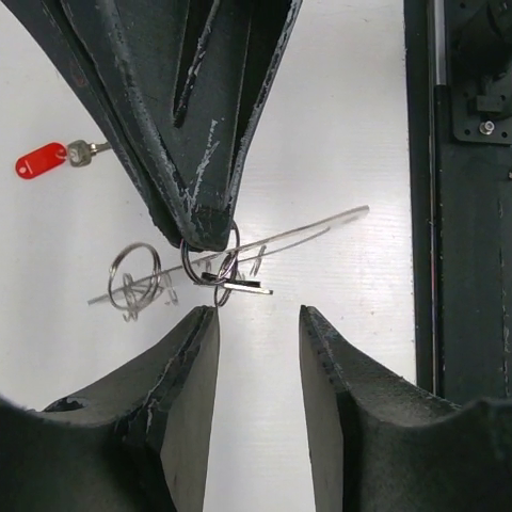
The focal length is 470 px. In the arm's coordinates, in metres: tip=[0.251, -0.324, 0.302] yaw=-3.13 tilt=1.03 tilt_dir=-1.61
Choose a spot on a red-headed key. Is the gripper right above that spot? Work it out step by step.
Red-headed key: at (45, 159)
Where the gripper would land: (238, 327)
Gap right in the image: about -0.181 m
Gap up in the image: about 0.153 m
Image right, in the arm's axes = (cos(yaw), sin(yaw)) = (cos(-3.13), sin(-3.13)) = (-1.000, -0.012)
Image up, in the arm's axes = (-sin(yaw), cos(yaw)) = (0.012, -1.000)
Move = gap right * image right + gap up * image up = -0.181 * (-1.000, -0.012) + 0.153 * (0.012, -1.000) = (0.183, -0.151) m
Goal = tip + move = (0.251, -0.324) + (0.183, -0.151) = (0.434, -0.475) m
Length of the move = sqrt(0.183^2 + (-0.151)^2) = 0.237 m
Lined up (within 0.02 m)? 0.237 >= 0.02, so no
